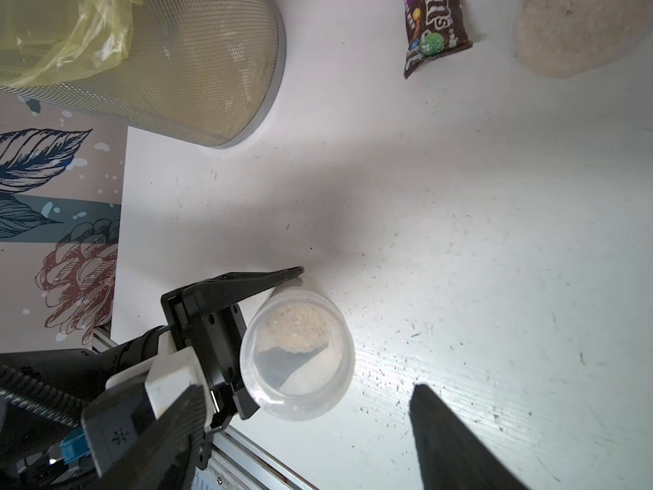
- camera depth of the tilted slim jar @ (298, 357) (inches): 5.5
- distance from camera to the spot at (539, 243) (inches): 9.5
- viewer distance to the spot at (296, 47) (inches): 13.7
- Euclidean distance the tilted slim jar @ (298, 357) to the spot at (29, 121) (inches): 26.4
